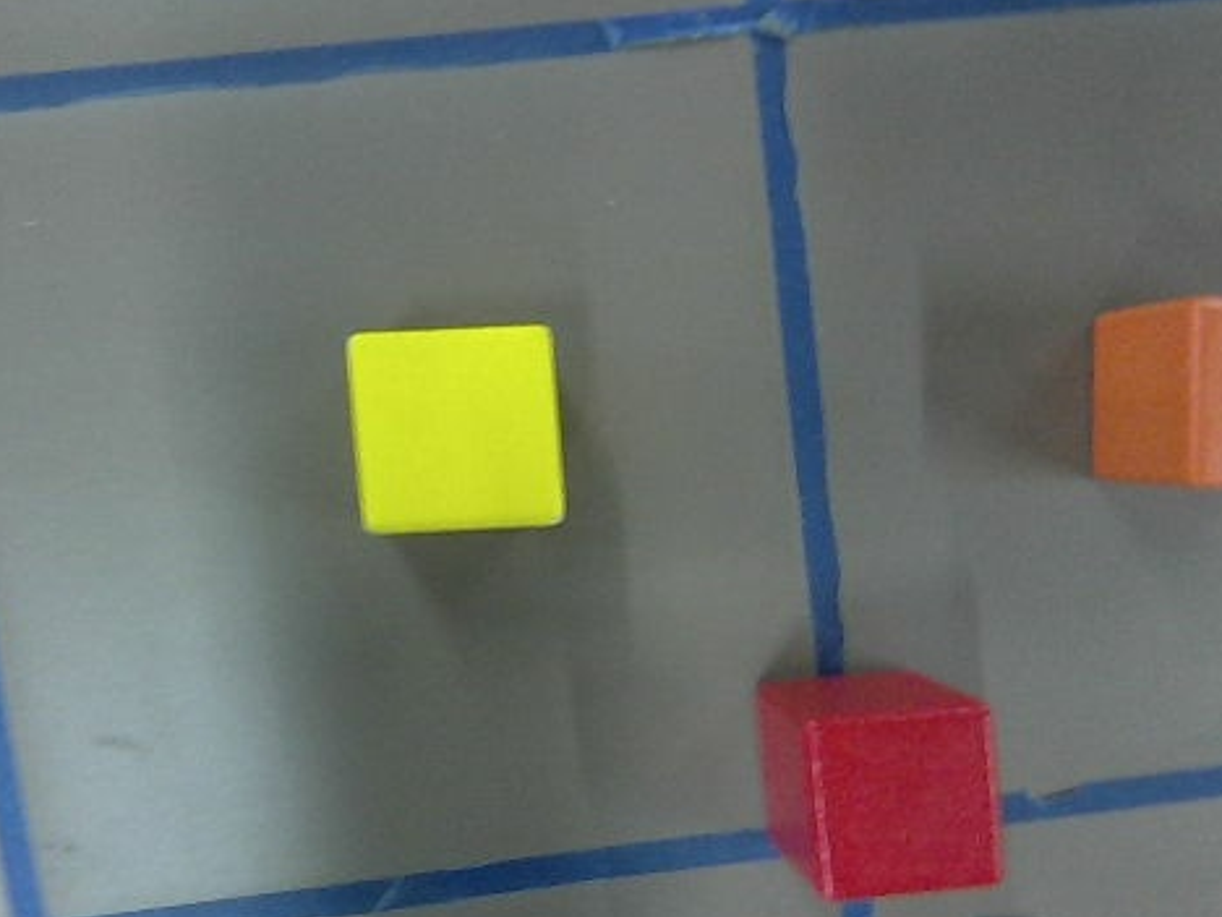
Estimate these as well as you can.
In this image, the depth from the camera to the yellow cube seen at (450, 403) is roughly 297 millimeters.
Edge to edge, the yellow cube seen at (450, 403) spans 50 millimeters.
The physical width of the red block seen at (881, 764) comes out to 61 millimeters.
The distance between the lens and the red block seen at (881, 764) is 308 millimeters.
